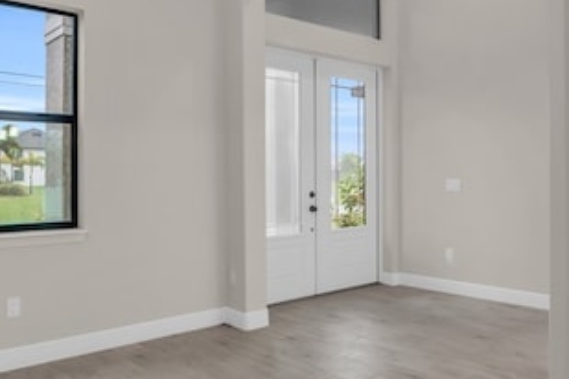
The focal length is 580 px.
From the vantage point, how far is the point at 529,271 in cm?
511

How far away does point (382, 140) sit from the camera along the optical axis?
6.15m

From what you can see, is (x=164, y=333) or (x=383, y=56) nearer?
(x=164, y=333)

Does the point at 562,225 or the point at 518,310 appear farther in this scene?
the point at 518,310

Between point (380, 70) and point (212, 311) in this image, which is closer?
point (212, 311)

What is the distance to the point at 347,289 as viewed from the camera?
6.03 metres

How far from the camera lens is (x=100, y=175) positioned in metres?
4.17

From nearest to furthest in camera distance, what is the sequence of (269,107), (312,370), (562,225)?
1. (562,225)
2. (312,370)
3. (269,107)

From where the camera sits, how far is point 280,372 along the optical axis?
145 inches

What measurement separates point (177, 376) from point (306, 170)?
2.52m

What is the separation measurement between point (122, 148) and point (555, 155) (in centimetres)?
294

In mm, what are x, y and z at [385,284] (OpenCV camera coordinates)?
(1105, 1017, 6256)

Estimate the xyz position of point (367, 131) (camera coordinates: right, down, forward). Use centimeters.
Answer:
(89, -62, 611)

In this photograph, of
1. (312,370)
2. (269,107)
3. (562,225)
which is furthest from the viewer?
(269,107)

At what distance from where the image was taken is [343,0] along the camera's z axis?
5.81 m

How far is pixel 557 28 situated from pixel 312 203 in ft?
11.2

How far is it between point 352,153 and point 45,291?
3241 millimetres

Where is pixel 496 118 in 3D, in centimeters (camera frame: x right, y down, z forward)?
(199, -67, 531)

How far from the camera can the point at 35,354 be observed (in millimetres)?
3924

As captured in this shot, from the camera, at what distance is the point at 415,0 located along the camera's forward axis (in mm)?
5949

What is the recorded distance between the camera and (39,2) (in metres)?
3.93

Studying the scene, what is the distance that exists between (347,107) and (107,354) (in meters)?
3.27

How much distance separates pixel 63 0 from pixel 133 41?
21.0 inches
